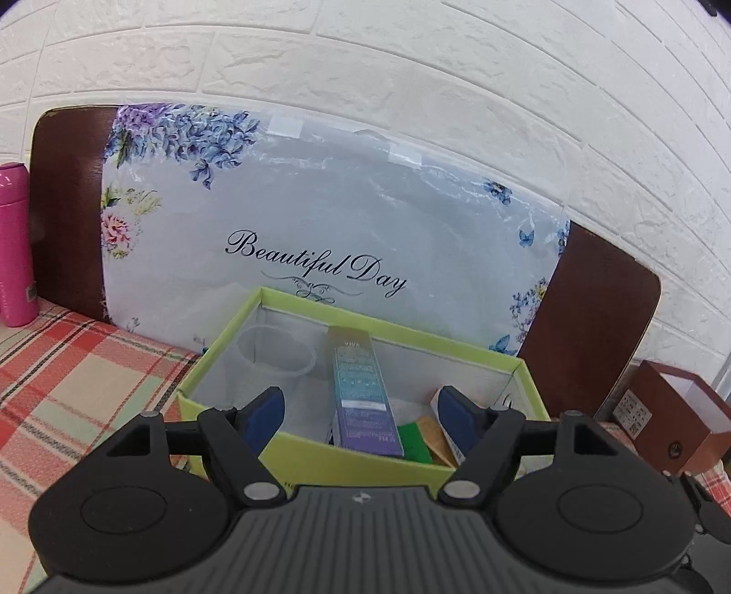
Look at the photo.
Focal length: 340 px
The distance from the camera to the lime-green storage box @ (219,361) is 23.0 centimetres.
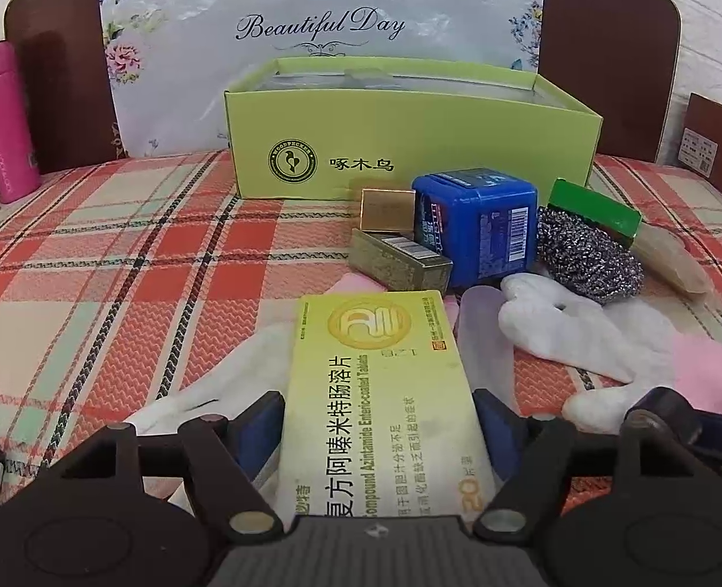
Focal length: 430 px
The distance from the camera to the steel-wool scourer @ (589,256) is 21.3 centimetres.
